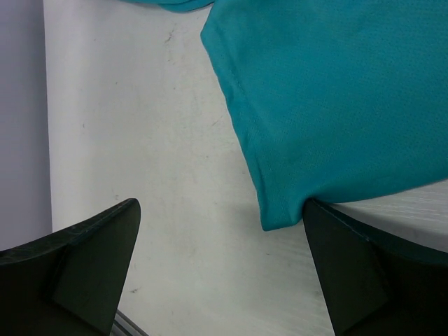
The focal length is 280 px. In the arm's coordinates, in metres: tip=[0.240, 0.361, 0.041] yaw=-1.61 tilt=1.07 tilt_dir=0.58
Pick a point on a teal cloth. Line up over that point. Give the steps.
Teal cloth: at (334, 84)
Spot straight below the gripper: (257, 194)
Offset right in the image ~ 0.049 m
Offset up in the image ~ 0.060 m
Image right, in the arm's axes = (cos(yaw), sin(yaw)) = (cos(-1.61), sin(-1.61)) = (-0.039, -0.999)
Image up, in the arm's axes = (-sin(yaw), cos(yaw)) = (0.999, -0.039)
Move = offset right * image right + offset up * image up = 0.049 * (-0.039, -0.999) + 0.060 * (0.999, -0.039) = (0.058, -0.051) m
New position = tip + move = (0.240, 0.361) + (0.058, -0.051) = (0.298, 0.310) m
Distance to move = sqrt(0.058**2 + (-0.051)**2) = 0.077 m
Lined up before moving (within 0.02 m)? 0.077 >= 0.02, so no
